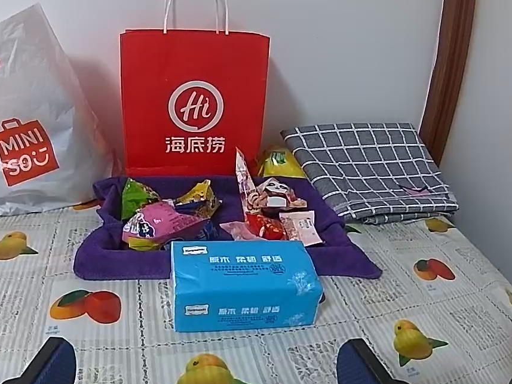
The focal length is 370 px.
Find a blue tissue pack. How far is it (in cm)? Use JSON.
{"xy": [227, 285], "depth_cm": 35.6}
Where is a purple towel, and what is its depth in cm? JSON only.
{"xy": [104, 257], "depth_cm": 42.2}
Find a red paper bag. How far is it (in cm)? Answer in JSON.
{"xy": [190, 88], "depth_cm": 51.6}
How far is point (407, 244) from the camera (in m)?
0.533
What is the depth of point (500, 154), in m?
0.565
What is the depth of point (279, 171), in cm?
62.9
